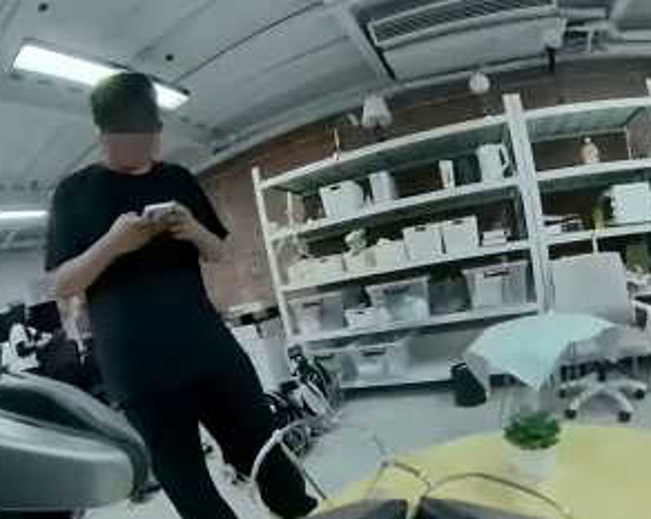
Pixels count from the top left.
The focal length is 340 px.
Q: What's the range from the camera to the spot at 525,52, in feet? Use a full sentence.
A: In this image, the depth of the spot at 525,52 is roughly 7.3 feet.
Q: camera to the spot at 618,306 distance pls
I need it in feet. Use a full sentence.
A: The spot at 618,306 lies at roughly 4.8 feet from the camera.
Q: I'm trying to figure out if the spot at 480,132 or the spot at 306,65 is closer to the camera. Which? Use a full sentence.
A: The spot at 480,132 and the spot at 306,65 differ in depth, and the closer of them is the spot at 480,132.
